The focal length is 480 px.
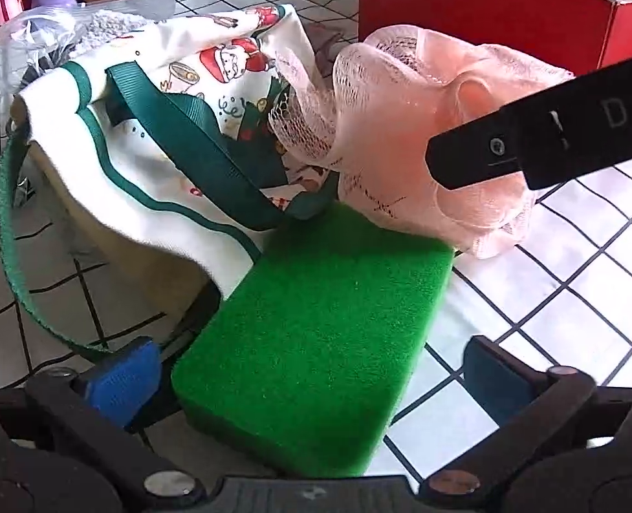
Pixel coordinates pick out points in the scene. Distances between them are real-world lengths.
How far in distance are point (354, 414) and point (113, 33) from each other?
0.288 metres

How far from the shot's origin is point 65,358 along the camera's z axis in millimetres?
188

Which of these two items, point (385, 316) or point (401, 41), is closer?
point (385, 316)

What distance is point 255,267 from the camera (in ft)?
0.599

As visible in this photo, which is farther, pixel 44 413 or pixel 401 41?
pixel 401 41

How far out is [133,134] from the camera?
0.177m

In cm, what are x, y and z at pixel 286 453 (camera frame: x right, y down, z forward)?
(-0.9, 6.0, 13.8)

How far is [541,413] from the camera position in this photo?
0.261 ft

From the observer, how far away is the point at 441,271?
0.183 m

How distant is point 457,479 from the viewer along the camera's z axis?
0.063 m

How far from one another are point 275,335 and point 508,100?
11.7 cm

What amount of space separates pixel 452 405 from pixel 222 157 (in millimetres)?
127

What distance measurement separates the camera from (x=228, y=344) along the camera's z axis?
6.26 inches

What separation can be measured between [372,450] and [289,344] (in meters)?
0.045

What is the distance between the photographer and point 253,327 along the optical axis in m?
0.164

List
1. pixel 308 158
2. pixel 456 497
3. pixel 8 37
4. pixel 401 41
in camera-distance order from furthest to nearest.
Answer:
1. pixel 8 37
2. pixel 401 41
3. pixel 308 158
4. pixel 456 497

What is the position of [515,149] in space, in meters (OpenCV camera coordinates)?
(0.054, -0.028, 0.122)

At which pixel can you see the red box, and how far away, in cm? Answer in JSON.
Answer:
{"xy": [512, 2], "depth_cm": 25.3}

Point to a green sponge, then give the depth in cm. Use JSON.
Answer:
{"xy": [318, 338], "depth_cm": 16.2}

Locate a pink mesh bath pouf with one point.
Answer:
[422, 145]
